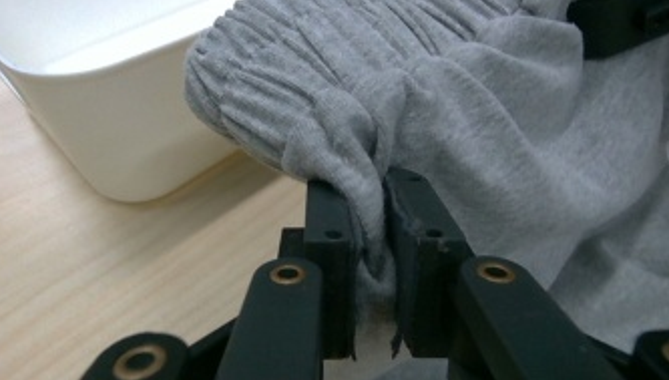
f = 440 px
Out of the surface at (175,318) and the surface at (499,155), which is closer in?
(A) the surface at (499,155)
(B) the surface at (175,318)
A
Looking at this photo, what's the depth of the surface at (250,51)?
(A) 24.8 cm
(B) 3.0 cm
(C) 12.2 cm
(D) 6.0 cm
C
the surface at (87,31) further from lens than the surface at (388,316)
(A) No
(B) Yes
B
Compute the depth of the surface at (412,304) in camera coordinates.
(A) 26.9 cm
(B) 4.5 cm
(C) 14.8 cm
(D) 8.2 cm
D
Camera distance of the surface at (380,190)?
(A) 10.0 cm
(B) 16.8 cm
(C) 5.9 cm
A
